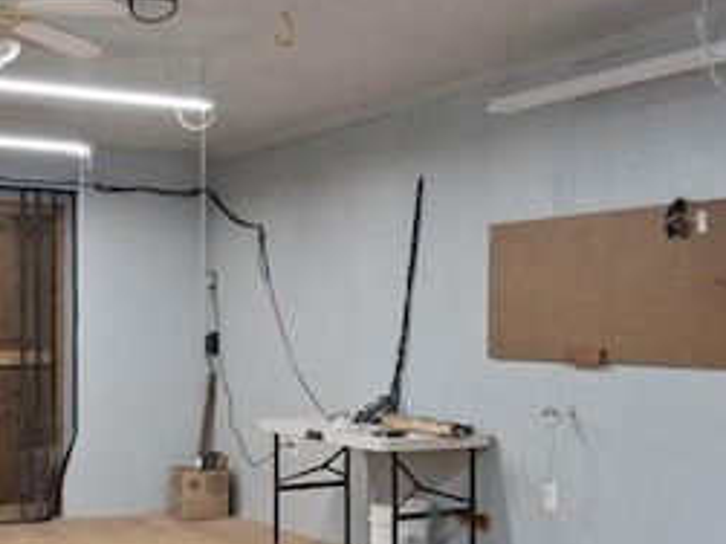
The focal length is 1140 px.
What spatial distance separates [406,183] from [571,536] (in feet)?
7.09

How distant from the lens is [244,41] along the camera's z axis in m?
4.86

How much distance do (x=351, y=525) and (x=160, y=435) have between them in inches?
79.8

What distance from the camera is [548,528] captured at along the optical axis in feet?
16.8

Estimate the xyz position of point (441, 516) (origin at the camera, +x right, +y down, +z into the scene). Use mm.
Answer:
(395, 1238, 5686)

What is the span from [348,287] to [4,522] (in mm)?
2811

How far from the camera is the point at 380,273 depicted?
639 cm

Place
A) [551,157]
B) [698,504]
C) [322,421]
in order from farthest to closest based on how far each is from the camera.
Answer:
[322,421], [551,157], [698,504]

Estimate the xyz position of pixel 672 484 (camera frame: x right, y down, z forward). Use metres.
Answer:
(1.24, 0.85, 4.51)

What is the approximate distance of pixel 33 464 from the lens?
7.51 meters

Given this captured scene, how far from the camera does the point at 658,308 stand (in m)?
4.62

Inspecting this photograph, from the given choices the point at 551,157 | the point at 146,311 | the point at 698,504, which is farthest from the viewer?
the point at 146,311

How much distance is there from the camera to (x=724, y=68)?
14.3ft

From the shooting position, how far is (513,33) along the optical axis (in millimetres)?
4673

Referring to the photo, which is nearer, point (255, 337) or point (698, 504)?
point (698, 504)

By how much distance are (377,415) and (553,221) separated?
5.16 ft

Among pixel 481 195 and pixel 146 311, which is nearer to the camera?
pixel 481 195

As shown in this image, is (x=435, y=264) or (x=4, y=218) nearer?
(x=435, y=264)

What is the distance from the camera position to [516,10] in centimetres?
435

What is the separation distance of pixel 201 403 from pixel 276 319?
1.14 meters

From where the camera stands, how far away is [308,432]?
5678 mm

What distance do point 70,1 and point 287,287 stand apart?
3758 millimetres

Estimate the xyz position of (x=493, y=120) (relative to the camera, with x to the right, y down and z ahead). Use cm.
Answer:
(63, -73, 555)
